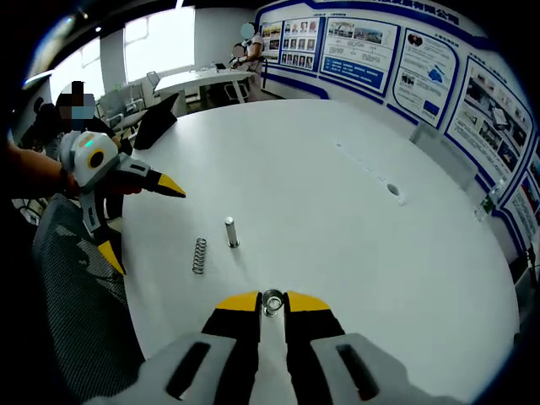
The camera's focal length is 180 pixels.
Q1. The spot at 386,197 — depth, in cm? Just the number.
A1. 36.1

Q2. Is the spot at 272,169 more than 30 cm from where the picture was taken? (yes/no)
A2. yes

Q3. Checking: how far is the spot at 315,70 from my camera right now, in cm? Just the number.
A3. 215.1

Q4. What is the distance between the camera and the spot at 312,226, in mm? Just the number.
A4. 292

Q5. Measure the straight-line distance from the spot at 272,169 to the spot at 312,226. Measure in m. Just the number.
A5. 0.162

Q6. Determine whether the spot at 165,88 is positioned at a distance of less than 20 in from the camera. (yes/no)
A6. no

